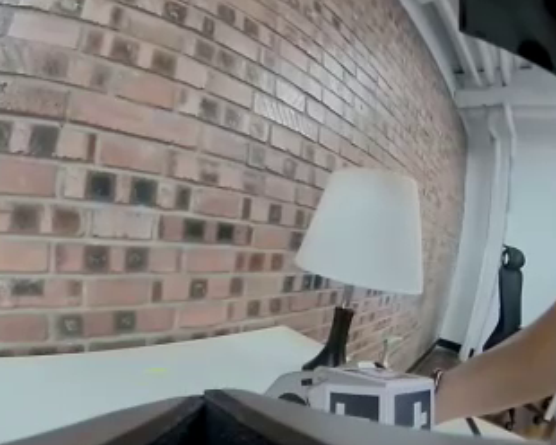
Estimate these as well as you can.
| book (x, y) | not visible |
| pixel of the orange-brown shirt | not visible |
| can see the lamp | yes |
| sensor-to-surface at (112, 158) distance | 376 mm |
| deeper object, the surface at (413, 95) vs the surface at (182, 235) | the surface at (413, 95) |
